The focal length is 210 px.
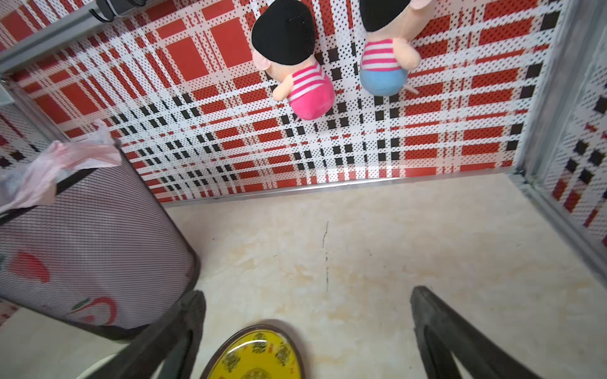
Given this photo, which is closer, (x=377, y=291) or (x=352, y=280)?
(x=377, y=291)

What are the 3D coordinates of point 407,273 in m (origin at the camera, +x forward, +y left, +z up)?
(0.331, -0.158, -0.127)

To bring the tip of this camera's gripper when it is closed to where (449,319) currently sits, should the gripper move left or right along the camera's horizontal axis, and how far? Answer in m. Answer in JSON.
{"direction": "right", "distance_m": 0.051}

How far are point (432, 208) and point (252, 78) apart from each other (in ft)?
1.483

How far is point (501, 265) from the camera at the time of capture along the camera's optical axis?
0.998 feet

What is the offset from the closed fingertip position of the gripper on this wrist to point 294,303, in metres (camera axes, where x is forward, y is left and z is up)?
(0.250, 0.019, -0.127)

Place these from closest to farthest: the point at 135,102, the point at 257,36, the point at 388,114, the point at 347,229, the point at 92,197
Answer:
1. the point at 92,197
2. the point at 257,36
3. the point at 347,229
4. the point at 388,114
5. the point at 135,102

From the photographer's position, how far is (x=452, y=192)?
1.397ft

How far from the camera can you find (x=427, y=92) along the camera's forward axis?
41.4 cm

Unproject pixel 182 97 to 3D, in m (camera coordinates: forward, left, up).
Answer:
(0.521, 0.302, 0.204)

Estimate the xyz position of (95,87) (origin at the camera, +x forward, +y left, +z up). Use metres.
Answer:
(0.538, 0.534, 0.234)

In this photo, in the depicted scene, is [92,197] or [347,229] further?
[347,229]

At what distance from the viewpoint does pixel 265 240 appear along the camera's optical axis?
0.472 metres

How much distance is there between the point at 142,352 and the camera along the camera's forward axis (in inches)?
2.58

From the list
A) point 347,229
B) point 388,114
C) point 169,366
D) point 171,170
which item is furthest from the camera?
point 171,170

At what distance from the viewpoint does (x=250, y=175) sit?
64.2cm

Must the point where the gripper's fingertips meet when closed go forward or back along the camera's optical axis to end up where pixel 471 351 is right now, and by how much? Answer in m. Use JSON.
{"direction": "back", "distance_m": 0.030}

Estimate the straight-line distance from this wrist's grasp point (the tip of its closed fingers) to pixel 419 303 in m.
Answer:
0.051

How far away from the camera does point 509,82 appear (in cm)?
37.5

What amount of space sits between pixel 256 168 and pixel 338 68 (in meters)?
0.334

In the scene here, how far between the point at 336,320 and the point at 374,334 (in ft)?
0.175

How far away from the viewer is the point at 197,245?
0.521 m

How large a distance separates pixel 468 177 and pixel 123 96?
83.5 centimetres

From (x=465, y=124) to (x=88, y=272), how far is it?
2.215 ft

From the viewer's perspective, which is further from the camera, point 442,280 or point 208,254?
point 208,254

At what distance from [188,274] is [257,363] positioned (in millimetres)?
212

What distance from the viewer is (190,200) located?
738 mm
